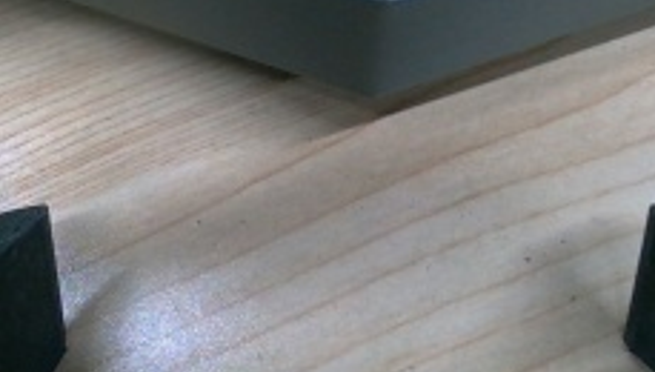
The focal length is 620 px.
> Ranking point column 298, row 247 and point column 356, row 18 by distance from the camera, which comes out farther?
point column 298, row 247
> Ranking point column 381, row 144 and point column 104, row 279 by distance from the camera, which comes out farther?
point column 381, row 144
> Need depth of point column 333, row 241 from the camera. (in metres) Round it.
0.14
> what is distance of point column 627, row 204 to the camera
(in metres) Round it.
0.15
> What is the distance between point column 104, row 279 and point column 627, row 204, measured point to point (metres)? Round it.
0.12
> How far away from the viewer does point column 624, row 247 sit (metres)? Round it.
0.15
